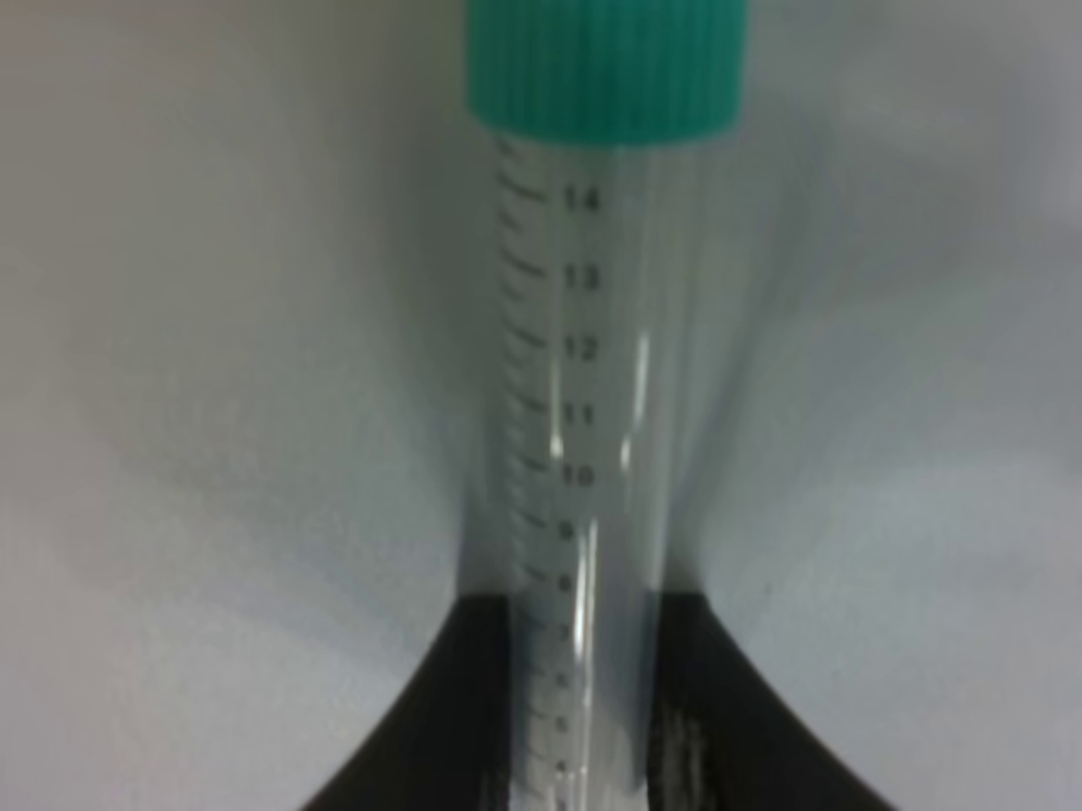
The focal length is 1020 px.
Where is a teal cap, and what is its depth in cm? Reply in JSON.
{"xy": [565, 71], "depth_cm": 8.0}
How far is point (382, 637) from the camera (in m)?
0.118
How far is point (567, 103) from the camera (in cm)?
8.1
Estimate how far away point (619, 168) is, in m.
0.088
